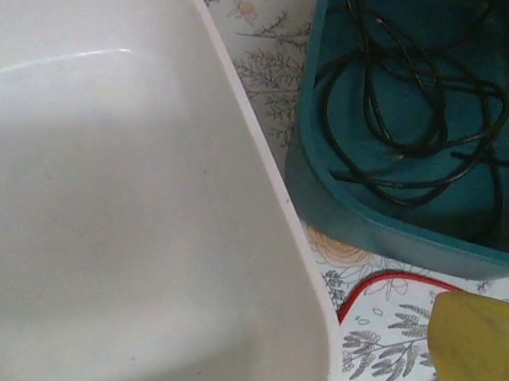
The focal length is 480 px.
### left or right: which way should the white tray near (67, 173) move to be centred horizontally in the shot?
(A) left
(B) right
(B) right

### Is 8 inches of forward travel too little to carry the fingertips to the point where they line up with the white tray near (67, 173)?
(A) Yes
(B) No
(B) No

